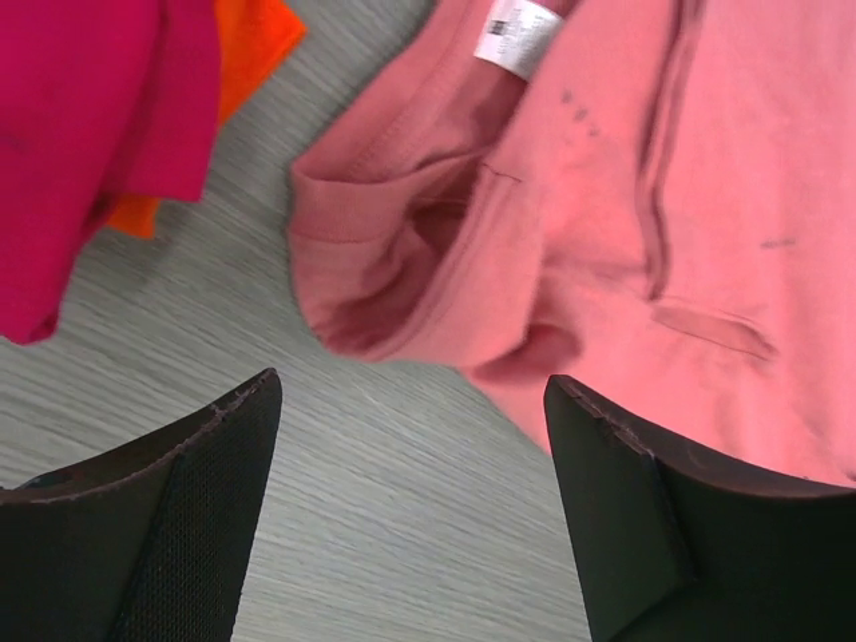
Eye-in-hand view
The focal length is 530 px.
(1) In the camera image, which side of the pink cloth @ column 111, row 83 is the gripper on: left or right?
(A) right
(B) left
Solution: (A)
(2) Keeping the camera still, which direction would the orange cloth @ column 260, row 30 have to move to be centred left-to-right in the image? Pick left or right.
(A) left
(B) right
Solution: (B)
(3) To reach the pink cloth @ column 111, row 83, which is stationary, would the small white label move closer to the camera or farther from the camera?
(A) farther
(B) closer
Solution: (B)
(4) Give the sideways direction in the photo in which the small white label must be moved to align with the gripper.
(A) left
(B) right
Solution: (A)
